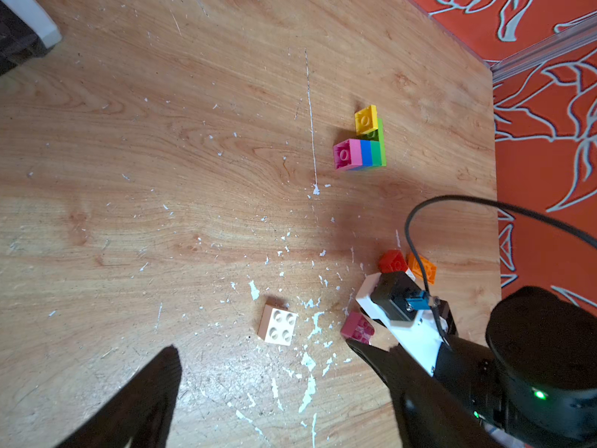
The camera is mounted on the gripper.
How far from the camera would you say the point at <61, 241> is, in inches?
I'd say 7.1 inches.
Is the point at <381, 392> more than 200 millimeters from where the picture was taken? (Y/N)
Y
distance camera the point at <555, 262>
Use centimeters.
Its depth is about 61.3 centimeters.
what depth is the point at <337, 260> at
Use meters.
The camera is 0.339 meters from the point at <337, 260>.
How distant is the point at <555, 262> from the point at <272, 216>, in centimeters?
About 69.8 centimeters apart.
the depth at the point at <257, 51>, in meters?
The camera is 0.286 meters from the point at <257, 51>.
